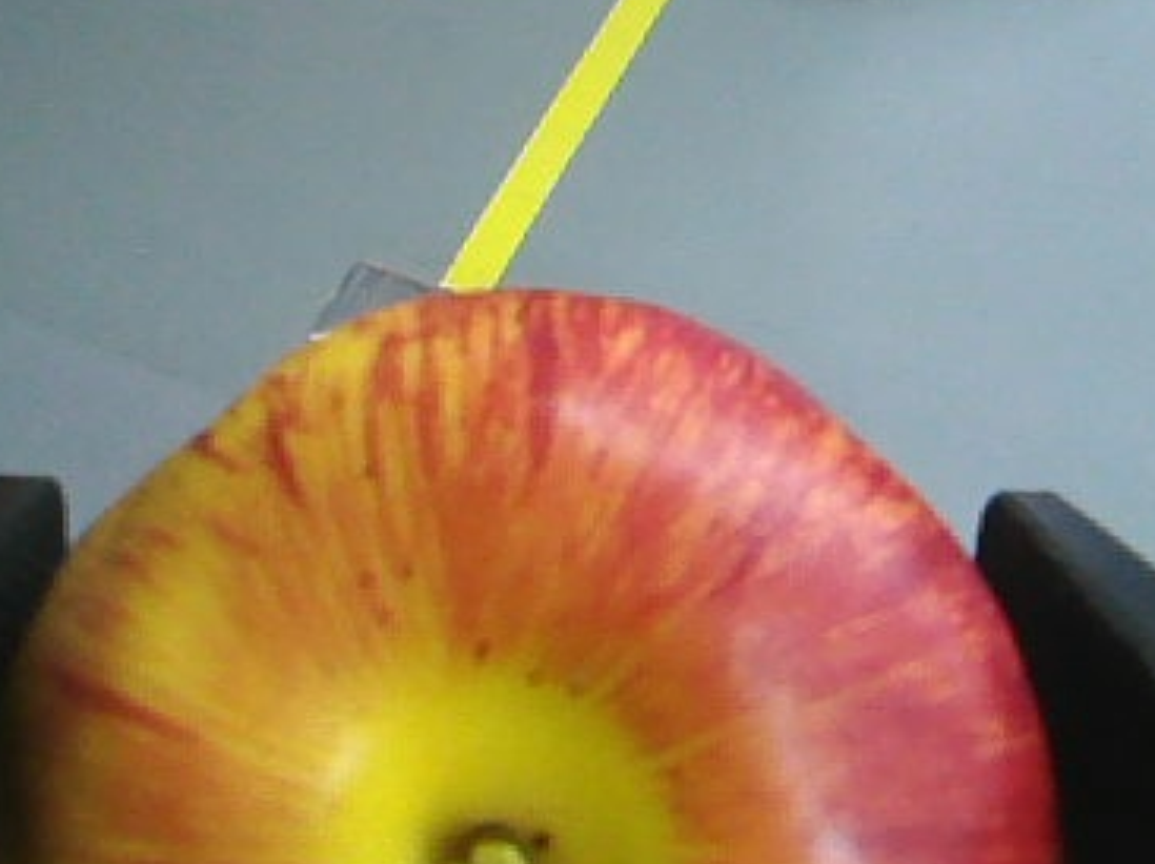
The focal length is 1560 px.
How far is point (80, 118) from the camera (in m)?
1.77
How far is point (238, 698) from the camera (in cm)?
9.5
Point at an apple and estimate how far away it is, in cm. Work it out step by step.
Location: (522, 670)
Opposite edges: (23, 652), (1014, 652)
Span in pixels = 1014 - 23 = 991 px
True span ~ 6.4 cm
Depth = focal length * true span / span in pixels = 1560 * 6.4 / 991 = 10.1 cm
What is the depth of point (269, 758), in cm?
9.4
